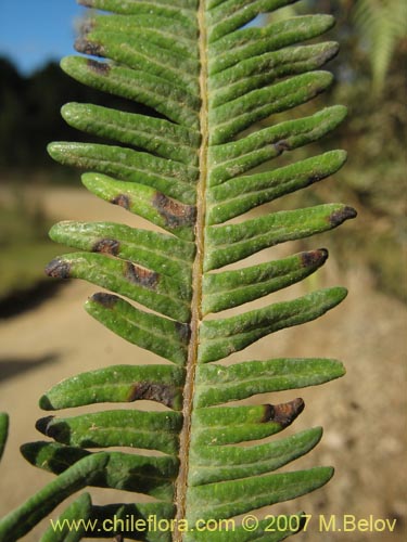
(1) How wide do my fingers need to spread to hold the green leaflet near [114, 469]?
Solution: Maybe 0.6 centimeters.
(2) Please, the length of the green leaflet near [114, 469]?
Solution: Approximately 2.5 centimeters.
